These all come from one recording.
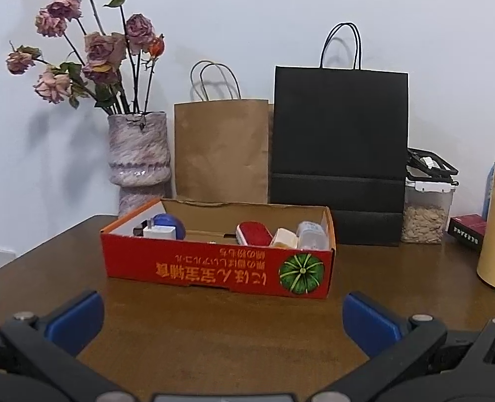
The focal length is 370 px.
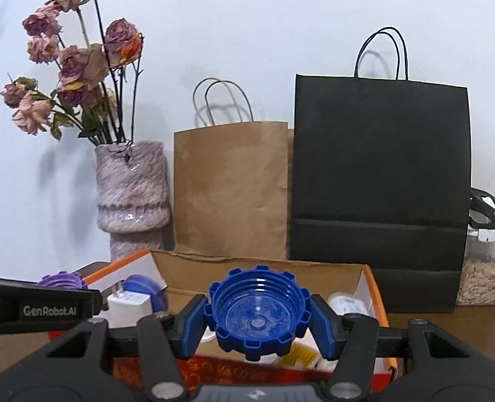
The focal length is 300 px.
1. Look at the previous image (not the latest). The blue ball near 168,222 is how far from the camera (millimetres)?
597
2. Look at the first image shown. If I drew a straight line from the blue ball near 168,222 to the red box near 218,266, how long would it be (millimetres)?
158
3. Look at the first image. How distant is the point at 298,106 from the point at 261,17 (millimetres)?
238
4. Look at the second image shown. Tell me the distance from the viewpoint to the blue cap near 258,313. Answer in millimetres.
137
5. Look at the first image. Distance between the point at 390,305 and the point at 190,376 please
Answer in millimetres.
275
